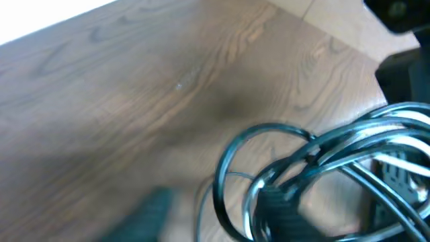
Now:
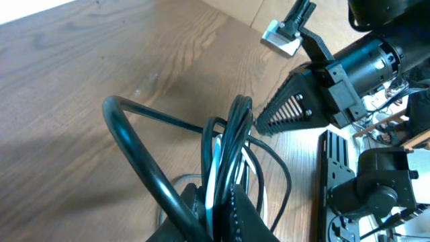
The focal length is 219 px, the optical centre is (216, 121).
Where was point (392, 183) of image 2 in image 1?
moved
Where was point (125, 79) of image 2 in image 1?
[168, 73]
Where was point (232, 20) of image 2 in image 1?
[282, 12]
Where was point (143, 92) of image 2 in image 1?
[185, 86]
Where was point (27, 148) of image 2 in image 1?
[78, 134]
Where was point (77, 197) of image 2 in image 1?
[116, 185]
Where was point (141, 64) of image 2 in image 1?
[185, 58]
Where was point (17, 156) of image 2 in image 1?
[70, 141]
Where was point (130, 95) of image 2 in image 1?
[172, 89]
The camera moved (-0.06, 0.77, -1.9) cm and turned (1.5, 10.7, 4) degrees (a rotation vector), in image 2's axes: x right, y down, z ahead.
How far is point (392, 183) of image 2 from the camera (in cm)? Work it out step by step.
Match in image 1: it moved, so can't triangulate
Depth ≈ 30.3 cm
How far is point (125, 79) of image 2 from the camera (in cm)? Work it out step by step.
Match in image 1: (168, 73)
Lens distortion: small
Without the rotation = (168, 73) rotated by (-1.5, -10.7, -4) degrees = (120, 81)
Shift in x = 120 - 125 = -5 px, too small to triangulate
Depth ≈ 45.7 cm
